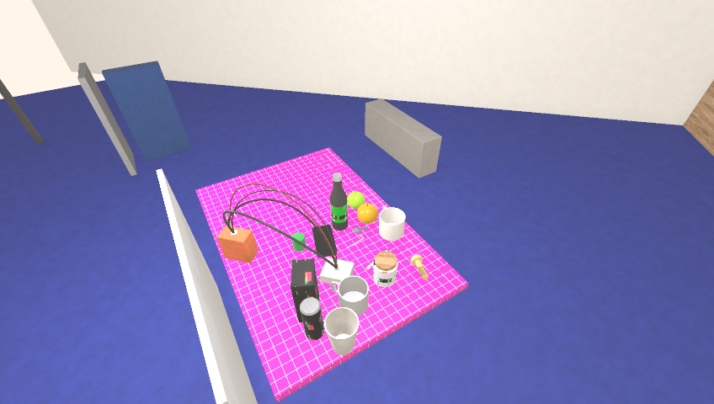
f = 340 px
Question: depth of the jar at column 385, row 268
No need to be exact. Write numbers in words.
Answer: one hundred centimetres

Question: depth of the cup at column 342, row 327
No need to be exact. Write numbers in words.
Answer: ninety-three centimetres

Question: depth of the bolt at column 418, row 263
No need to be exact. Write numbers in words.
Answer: one hundred nine centimetres

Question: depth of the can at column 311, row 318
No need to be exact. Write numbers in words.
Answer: eighty-six centimetres

